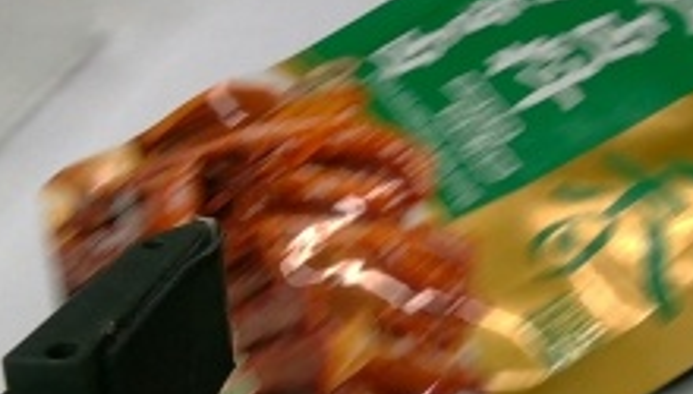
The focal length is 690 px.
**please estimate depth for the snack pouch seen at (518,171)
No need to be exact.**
162 millimeters

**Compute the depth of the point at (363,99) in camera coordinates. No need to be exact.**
195 millimeters

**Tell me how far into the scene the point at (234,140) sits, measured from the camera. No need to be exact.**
203 millimeters

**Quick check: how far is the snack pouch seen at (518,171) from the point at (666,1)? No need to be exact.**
73 millimeters

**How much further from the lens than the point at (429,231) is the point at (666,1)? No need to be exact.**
28 millimeters

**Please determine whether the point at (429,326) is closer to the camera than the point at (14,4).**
yes

